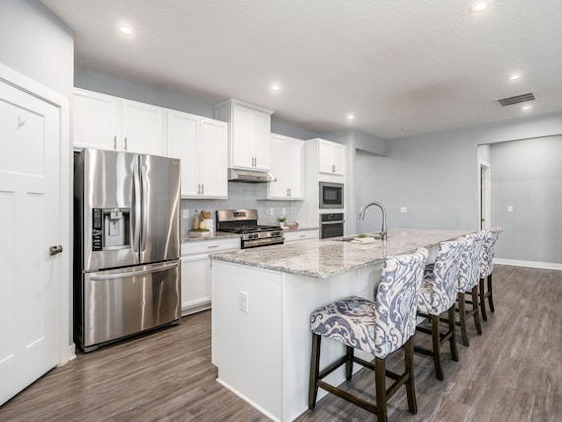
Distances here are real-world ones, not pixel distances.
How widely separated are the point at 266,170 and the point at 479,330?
10.3 feet

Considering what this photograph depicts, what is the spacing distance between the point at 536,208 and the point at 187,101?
6649 millimetres

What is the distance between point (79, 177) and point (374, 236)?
2.85 m

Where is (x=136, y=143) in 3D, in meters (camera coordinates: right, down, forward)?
(-1.54, -0.72, 3.27)

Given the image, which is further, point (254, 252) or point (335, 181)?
point (335, 181)

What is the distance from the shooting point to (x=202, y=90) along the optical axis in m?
3.79

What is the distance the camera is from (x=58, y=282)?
2.32 meters

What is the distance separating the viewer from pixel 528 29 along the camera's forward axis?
2.50m

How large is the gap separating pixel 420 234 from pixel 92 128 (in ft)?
12.0

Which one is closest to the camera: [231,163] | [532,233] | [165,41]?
[165,41]

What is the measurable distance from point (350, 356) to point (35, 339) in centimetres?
218

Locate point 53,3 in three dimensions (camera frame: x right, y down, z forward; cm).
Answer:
(-161, -147, 216)

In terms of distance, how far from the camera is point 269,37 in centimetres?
260

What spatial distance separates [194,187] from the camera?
378 cm

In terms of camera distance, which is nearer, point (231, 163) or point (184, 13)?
point (184, 13)

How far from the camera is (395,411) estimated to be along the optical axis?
6.02 feet

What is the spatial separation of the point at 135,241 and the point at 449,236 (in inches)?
125

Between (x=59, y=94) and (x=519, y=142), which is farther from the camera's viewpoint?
(x=519, y=142)

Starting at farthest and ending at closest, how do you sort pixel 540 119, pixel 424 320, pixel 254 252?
1. pixel 540 119
2. pixel 424 320
3. pixel 254 252

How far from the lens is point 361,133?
600 cm

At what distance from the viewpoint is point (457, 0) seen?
2153 millimetres

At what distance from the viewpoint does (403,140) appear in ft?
21.8

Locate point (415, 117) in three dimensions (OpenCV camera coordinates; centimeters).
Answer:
(216, -151, 503)
